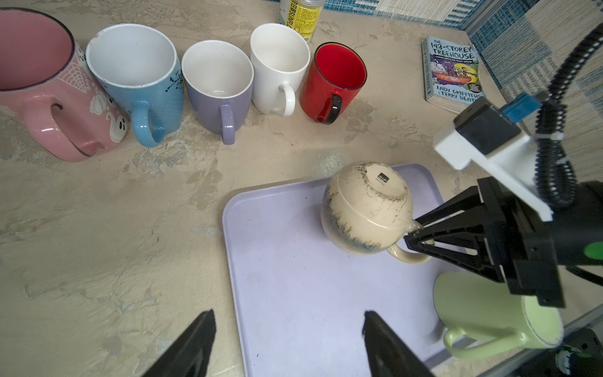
Stretching a string straight from the camera to each, which of the cream mug at pixel (367, 220) or the white mug at pixel (279, 47) needs more string?
Options: the cream mug | the white mug
the white mug
Viewed upside down, would the white mug at pixel (279, 47) look higher in the photo than the cream mug at pixel (367, 220)?
Options: no | yes
no
If you slide a sheet of paper up over the printed photo from its bottom edge, which of the cream mug at pixel (367, 220) or the red mug at pixel (334, 69) gets hidden first?
Options: the cream mug | the red mug
the cream mug
